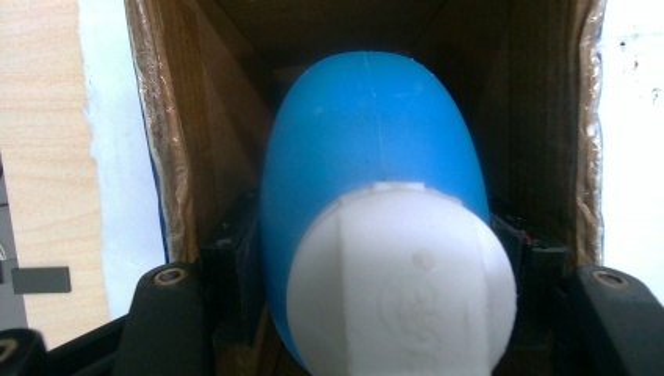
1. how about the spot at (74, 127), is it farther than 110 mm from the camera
yep
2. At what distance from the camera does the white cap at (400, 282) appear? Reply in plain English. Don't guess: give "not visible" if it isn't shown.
Roughly 53 mm.
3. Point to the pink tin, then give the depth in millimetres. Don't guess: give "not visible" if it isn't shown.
not visible
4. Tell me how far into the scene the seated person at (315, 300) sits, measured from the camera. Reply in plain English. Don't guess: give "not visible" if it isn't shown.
not visible
